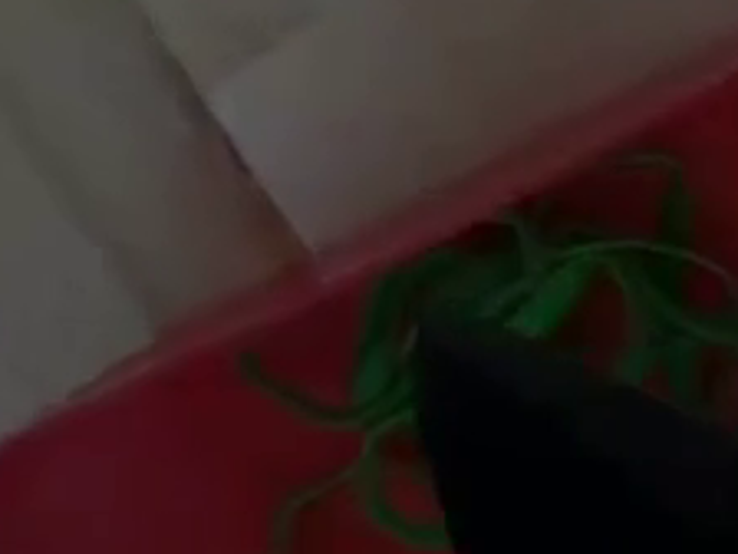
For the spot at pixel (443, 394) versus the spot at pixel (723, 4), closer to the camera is the spot at pixel (443, 394).
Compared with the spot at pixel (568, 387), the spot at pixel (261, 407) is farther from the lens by 0.161 m.
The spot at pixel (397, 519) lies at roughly 0.251 m from the camera.
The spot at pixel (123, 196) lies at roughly 0.245 m from the camera.
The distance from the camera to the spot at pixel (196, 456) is 0.257 m.
